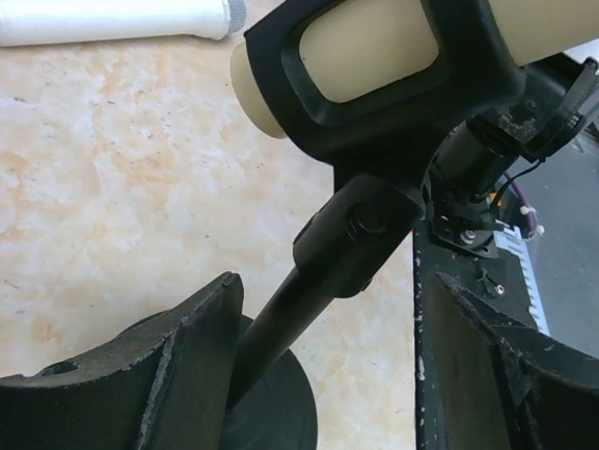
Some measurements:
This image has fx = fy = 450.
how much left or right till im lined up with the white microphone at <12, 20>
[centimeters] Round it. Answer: Just about 22 centimeters to the left.
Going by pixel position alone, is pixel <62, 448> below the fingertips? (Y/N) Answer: Y.
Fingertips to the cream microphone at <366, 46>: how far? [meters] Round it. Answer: I estimate 0.09 meters.
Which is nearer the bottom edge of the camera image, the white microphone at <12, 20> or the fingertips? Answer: The fingertips are closer to the bottom edge than the white microphone at <12, 20>.
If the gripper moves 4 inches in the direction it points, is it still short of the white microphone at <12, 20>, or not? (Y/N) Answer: Y
